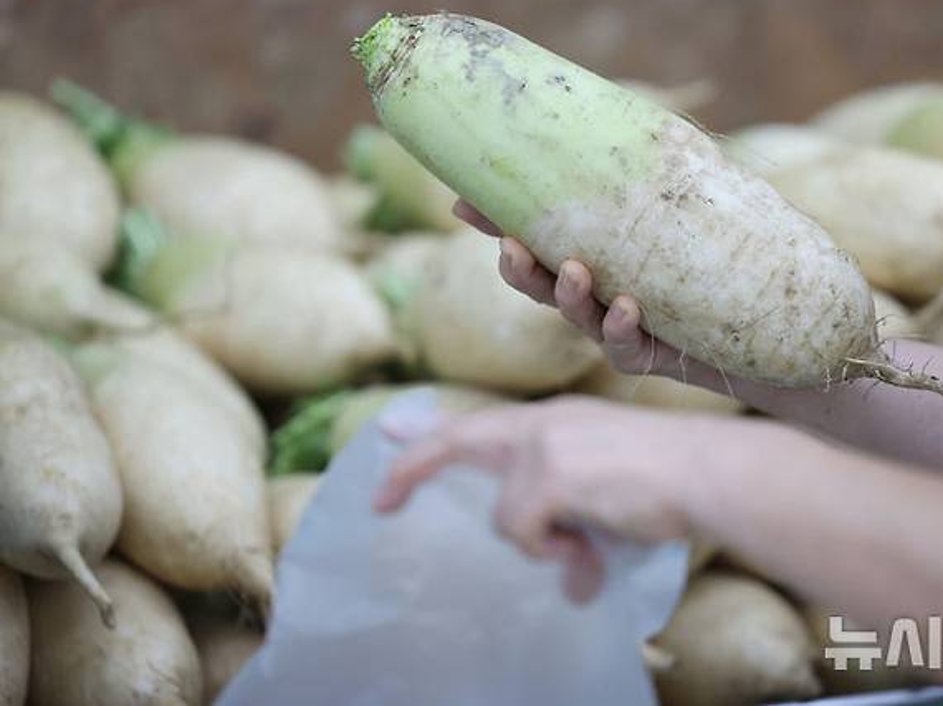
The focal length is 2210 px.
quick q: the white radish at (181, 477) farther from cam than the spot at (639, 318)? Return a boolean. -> True
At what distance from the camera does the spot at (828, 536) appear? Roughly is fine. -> 35 inches.
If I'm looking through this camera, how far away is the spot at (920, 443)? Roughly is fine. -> 46 inches.
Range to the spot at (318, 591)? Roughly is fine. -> 46 inches.
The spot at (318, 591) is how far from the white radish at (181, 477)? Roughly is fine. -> 9 inches.
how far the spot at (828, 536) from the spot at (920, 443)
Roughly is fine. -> 12 inches.
